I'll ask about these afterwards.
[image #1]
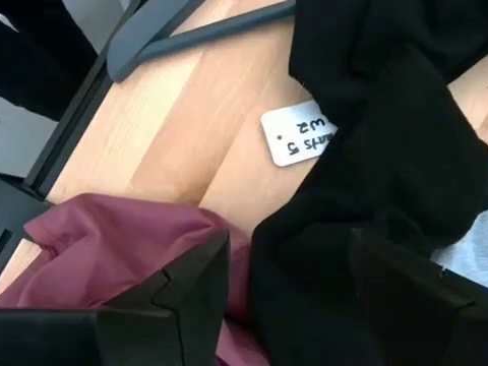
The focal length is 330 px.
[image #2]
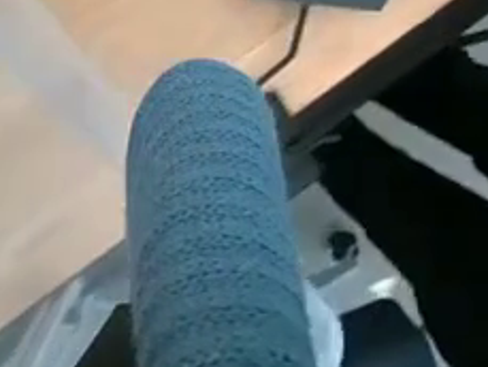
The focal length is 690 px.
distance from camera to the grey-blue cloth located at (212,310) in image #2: 6.4 centimeters
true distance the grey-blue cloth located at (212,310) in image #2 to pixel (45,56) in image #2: 25.0 centimeters
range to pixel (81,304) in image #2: 36.8 centimeters
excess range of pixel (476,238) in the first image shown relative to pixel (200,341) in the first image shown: 10.3 centimeters
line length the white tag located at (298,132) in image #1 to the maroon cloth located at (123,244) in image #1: 12.3 centimeters
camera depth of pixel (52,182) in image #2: 32.3 centimeters
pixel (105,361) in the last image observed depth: 8.1 centimeters
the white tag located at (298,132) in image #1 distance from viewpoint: 19.8 centimeters
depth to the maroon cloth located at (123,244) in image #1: 19.4 centimeters
